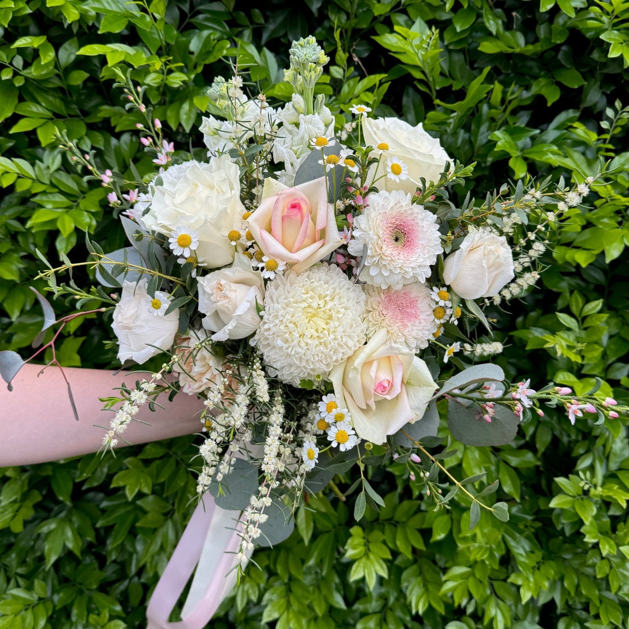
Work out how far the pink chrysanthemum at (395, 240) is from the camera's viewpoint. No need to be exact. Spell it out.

Fifty centimetres

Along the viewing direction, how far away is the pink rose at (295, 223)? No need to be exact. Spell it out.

Forty-nine centimetres

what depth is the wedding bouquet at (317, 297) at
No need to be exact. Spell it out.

Forty-nine centimetres

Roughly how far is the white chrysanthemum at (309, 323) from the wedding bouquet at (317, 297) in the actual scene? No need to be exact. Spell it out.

Two centimetres

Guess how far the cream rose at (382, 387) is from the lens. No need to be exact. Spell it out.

Forty-nine centimetres

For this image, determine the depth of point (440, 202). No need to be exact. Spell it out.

Fifty-three centimetres

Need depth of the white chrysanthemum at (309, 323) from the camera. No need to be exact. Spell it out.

Forty-nine centimetres

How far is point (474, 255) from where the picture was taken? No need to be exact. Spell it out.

Fifty-one centimetres

